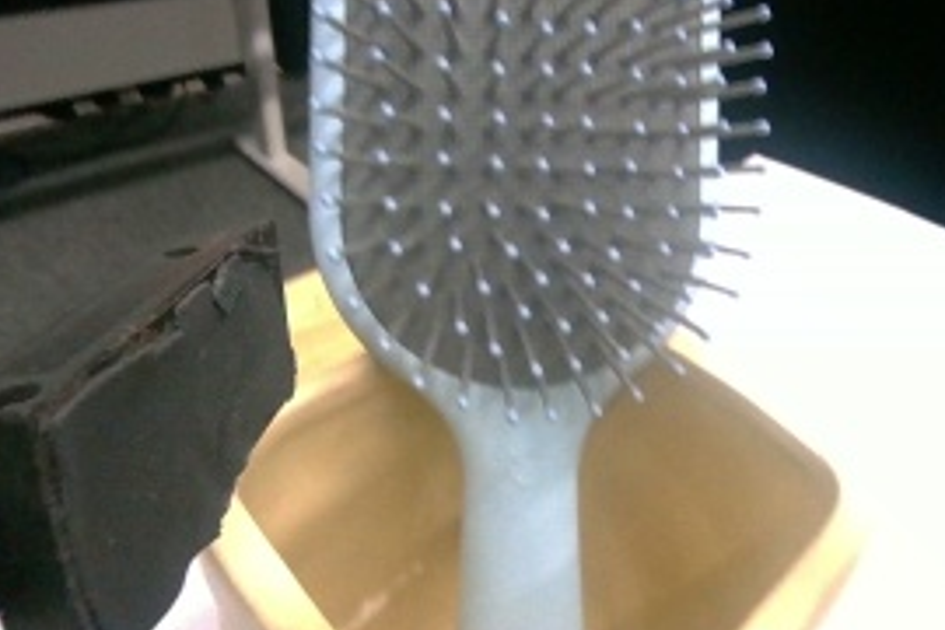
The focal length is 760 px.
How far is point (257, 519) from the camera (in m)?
0.123
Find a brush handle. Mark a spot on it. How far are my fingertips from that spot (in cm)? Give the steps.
Where the fingertips would meet: at (660, 268), depth ≈ 11.2 cm
Brush handle: at (523, 460), depth ≈ 13.0 cm
Ahead = object depth - fingertip depth = 13.0 - 11.2 = 1.8 cm
Right of the fingertips ≈ -2.2 cm
Down from the fingertips ≈ 3.4 cm
Straight-line distance = sqrt(ahead^2 + right^2 + down^2) = sqrt(1.8^2 + (-2.2)^2 + 3.4^2) = 4.4 cm
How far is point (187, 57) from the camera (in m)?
1.474
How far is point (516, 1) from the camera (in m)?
0.083
